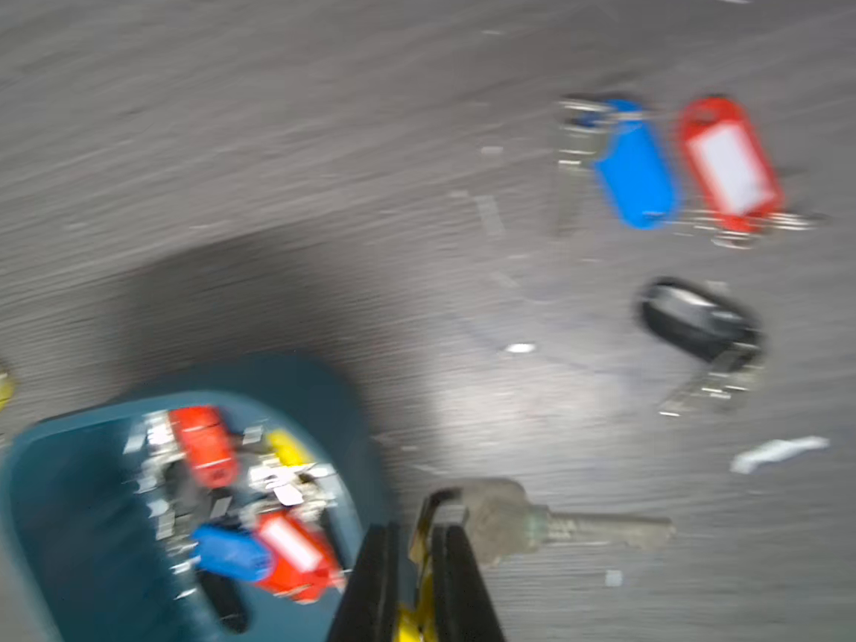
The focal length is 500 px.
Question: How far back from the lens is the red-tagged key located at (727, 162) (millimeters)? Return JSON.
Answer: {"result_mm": 182}

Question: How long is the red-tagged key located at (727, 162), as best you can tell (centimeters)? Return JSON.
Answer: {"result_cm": 5.2}

